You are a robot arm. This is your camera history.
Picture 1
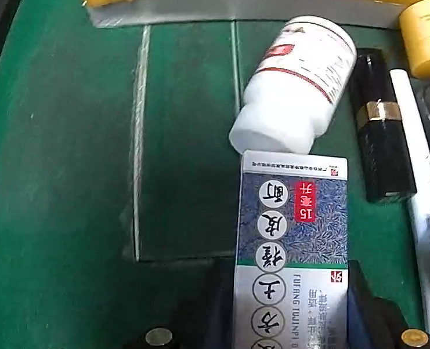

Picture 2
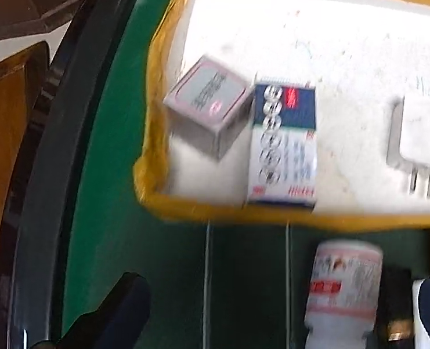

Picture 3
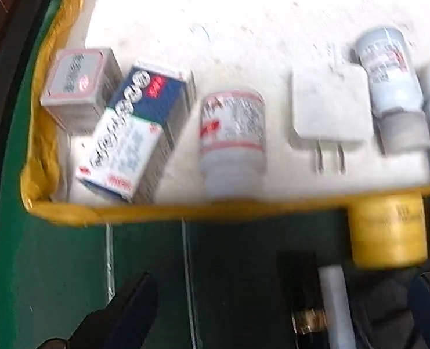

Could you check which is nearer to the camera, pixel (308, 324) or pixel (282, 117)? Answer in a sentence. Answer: Of pixel (308, 324) and pixel (282, 117), the lower depth value goes to pixel (308, 324).
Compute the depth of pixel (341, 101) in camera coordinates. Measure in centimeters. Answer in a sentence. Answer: The distance from the camera to pixel (341, 101) is 18.5 centimeters.
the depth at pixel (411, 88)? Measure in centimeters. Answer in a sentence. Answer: Measured from the camera, pixel (411, 88) is 17.7 centimeters away.
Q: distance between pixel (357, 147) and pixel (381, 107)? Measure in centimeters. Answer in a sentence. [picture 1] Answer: The distance of pixel (357, 147) from pixel (381, 107) is about 2.2 centimeters.
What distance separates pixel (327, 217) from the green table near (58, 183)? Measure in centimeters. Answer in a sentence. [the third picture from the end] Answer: Between pixel (327, 217) and the green table near (58, 183), the distance is 10.9 centimeters.
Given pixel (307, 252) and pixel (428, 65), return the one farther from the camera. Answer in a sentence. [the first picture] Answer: When pixel (307, 252) and pixel (428, 65) are compared by camera distance, the farther is pixel (428, 65).
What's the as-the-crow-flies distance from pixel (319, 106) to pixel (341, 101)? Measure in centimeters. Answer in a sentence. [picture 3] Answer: The 3D distance between pixel (319, 106) and pixel (341, 101) comes to 1.3 centimeters.
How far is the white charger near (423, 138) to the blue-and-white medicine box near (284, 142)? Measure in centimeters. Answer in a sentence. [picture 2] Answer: The straight-line distance between the white charger near (423, 138) and the blue-and-white medicine box near (284, 142) is 8.9 centimeters.
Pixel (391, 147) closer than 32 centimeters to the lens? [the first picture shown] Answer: Yes
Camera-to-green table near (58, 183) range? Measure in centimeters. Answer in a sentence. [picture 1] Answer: The camera sees the green table near (58, 183) at a depth of 14.1 centimeters.
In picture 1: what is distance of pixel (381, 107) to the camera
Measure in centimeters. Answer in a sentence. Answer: From where the picture was taken, pixel (381, 107) is about 13.7 centimeters away.
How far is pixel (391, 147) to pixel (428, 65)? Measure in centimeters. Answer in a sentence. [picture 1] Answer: Taking depth into account, pixel (391, 147) and pixel (428, 65) are 5.3 centimeters apart.
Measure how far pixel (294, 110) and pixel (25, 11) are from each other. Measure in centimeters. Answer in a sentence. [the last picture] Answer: The distance separating pixel (294, 110) and pixel (25, 11) is roughly 25.6 centimeters.
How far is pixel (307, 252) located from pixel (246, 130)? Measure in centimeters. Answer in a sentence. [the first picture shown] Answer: The 3D distance between pixel (307, 252) and pixel (246, 130) comes to 4.6 centimeters.
